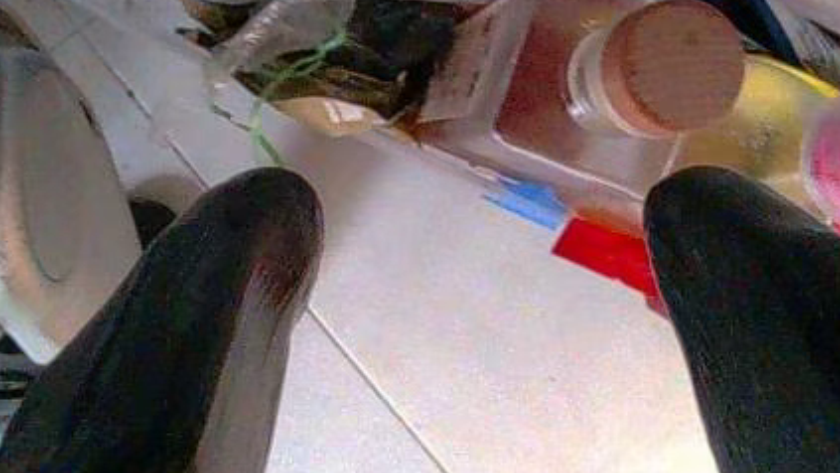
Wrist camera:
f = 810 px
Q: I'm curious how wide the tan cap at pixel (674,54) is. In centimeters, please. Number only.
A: 3
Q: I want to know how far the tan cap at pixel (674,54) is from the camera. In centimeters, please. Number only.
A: 19
